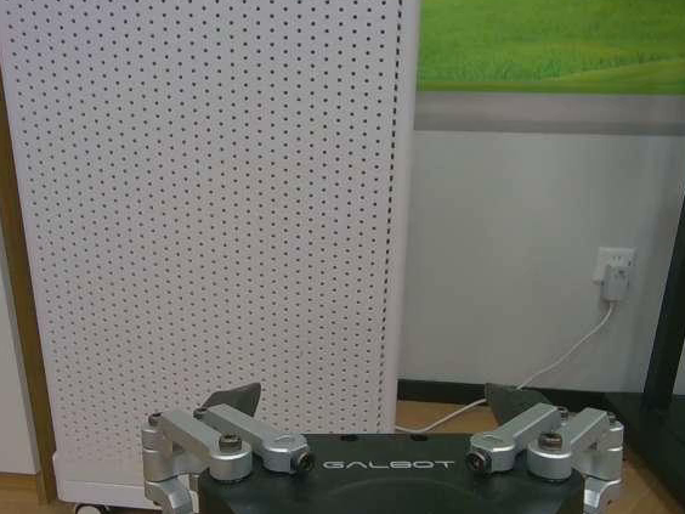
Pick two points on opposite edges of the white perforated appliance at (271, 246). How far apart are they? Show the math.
Physical size ≈ 54.0 cm
Endpoints: (28, 246), (403, 246)
Size in the image = 403 − 28 = 375 px
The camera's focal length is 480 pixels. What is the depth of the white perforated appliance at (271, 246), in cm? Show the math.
Distance = focal length × physical size / size in the image = 480 × 54.0 / 375 = 69.1 cm
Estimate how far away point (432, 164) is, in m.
1.122
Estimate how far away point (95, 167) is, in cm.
65.0
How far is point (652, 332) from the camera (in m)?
1.177
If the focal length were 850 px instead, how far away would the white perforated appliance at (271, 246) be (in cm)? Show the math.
Distance = focal length × physical size / size in the image = 850 × 54.0 / 375 = 122.4 cm
